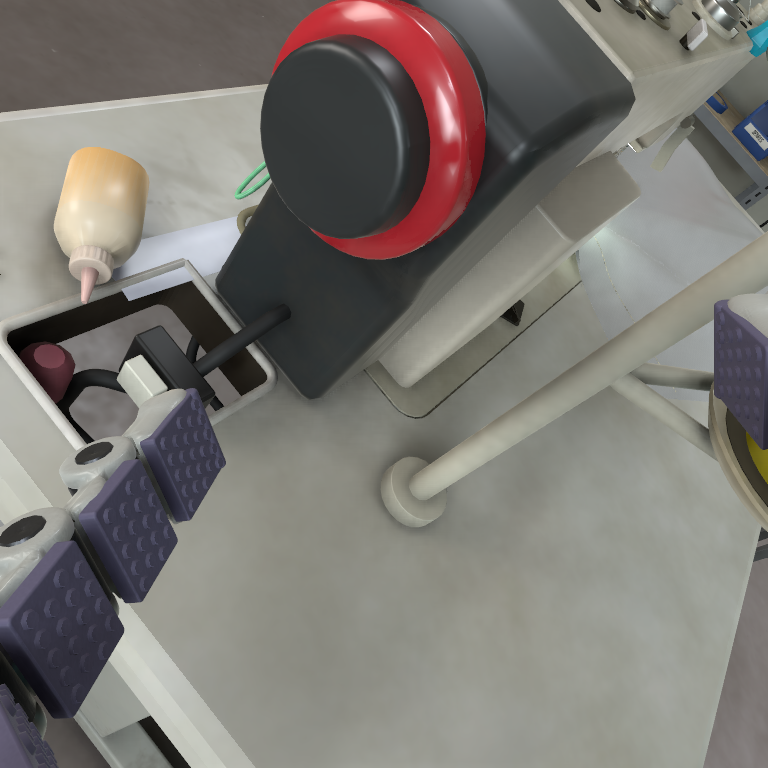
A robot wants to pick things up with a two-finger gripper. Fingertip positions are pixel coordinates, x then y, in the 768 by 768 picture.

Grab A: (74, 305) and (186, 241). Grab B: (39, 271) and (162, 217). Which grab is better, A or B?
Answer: B

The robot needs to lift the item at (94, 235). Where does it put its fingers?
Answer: [[7, 233], [175, 229]]

